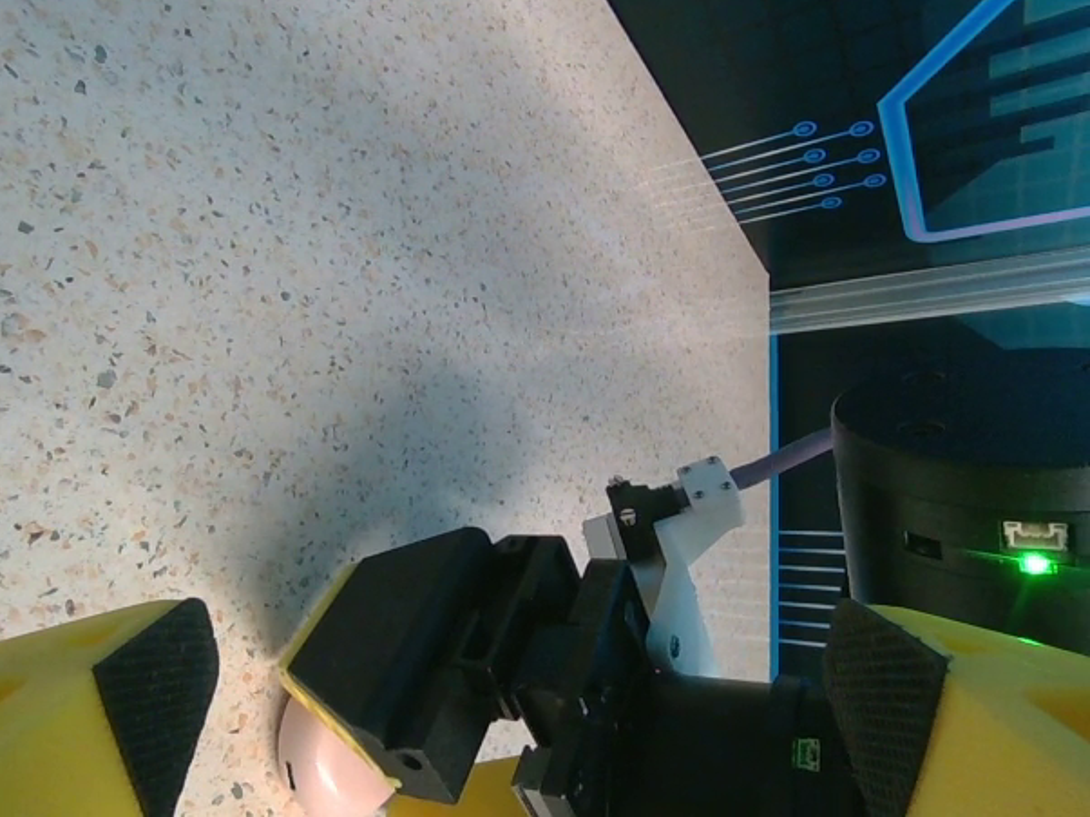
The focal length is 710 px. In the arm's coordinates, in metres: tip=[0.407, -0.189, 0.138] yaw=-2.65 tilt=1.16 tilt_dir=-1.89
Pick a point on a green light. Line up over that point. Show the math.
Green light: at (1036, 564)
Spot straight below the gripper: (48, 590)
Error right in the image ~ 0.049 m
Error up in the image ~ 0.009 m
Image right, in the arm's axes = (cos(yaw), sin(yaw)) = (cos(-2.65), sin(-2.65)) = (-0.882, -0.472)
Image up, in the arm's axes = (-sin(yaw), cos(yaw)) = (0.472, -0.882)
Move = error right * image right + error up * image up = 0.049 * (-0.882, -0.472) + 0.009 * (0.472, -0.882) = (-0.039, -0.031) m
Target = tip + move = (0.407, -0.189) + (-0.039, -0.031) = (0.368, -0.220) m
Distance to move = sqrt((-0.039)**2 + (-0.031)**2) = 0.050 m
Lined up before the move (within 0.02 m)? 0.050 >= 0.02, so no
